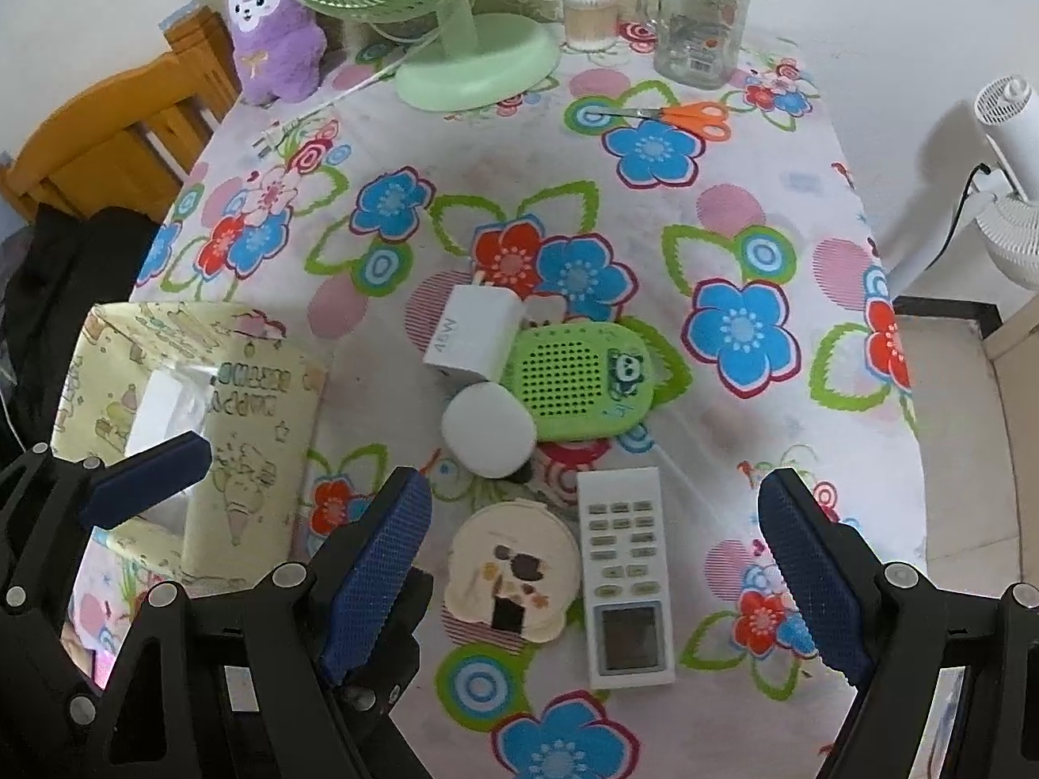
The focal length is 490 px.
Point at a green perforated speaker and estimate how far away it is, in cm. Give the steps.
Location: (581, 377)
Endpoints: (572, 322), (585, 439)
Size in the image = √((585 − 572)² + (439 − 322)²) = 118 px
True size ≈ 7.4 cm
Distance from the camera = focal length × true size / size in the image = 490 × 7.4 / 118 = 30.7 cm
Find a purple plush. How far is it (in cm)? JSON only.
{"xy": [278, 41], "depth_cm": 37.2}
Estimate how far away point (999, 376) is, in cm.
100.7
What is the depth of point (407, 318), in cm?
31.8
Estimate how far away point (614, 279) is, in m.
0.32
